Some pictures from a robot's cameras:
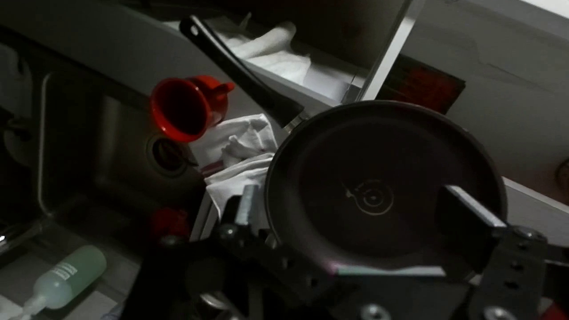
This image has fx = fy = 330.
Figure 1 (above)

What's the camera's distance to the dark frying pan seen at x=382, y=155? 46.1 cm.
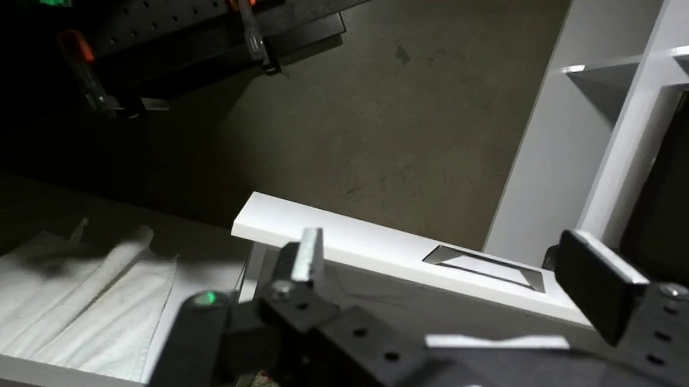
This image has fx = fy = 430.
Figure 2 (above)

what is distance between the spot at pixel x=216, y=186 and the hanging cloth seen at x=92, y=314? 74.6 cm.
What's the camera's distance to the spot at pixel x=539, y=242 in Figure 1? 11.5 cm.
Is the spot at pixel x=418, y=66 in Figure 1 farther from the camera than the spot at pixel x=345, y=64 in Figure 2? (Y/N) N.
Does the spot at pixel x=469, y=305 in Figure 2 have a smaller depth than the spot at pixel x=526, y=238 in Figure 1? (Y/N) N.
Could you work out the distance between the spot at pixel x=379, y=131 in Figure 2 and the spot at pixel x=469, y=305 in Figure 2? 88.8 cm.
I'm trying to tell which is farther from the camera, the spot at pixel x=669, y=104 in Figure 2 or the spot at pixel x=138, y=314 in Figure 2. The spot at pixel x=669, y=104 in Figure 2.
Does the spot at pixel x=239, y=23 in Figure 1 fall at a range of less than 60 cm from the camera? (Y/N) N.
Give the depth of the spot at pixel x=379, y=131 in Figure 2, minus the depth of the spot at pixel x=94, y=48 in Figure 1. 78.4 cm.
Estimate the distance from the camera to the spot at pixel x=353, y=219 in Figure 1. 51.5 cm.
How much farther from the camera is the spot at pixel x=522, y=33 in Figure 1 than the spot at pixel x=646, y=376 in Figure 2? 44.8 cm.
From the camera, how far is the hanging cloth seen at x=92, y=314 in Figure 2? 69.0 cm.
